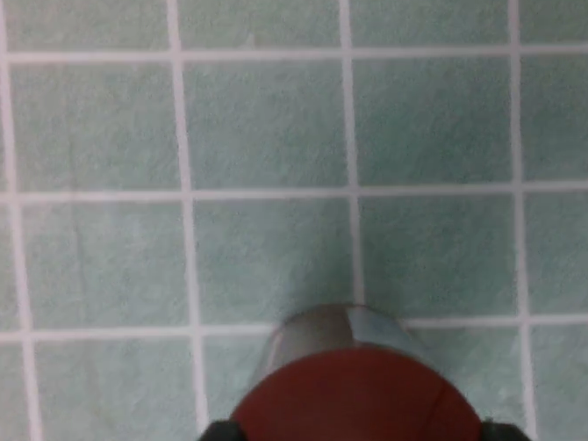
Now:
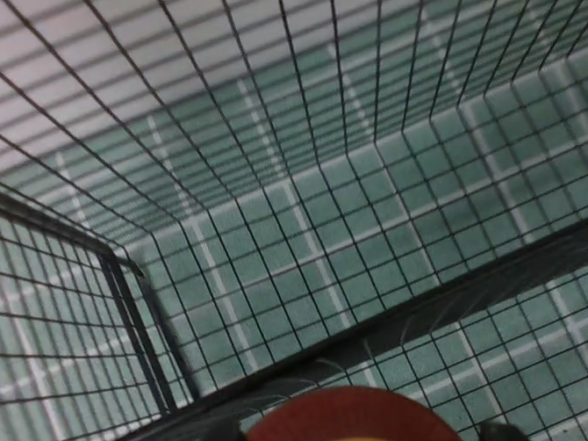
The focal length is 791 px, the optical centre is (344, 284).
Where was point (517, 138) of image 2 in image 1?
out of view
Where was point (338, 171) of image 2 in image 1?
out of view
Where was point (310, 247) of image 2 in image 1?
out of view
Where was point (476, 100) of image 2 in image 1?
out of view
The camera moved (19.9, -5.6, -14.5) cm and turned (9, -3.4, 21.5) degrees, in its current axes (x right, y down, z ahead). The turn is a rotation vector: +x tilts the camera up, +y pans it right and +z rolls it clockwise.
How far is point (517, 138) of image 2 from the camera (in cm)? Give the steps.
In image 1: out of view, so can't triangulate
Depth by eye ≈ 38.1 cm
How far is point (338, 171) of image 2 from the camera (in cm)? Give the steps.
In image 1: out of view, so can't triangulate
Depth by eye ≈ 38.2 cm
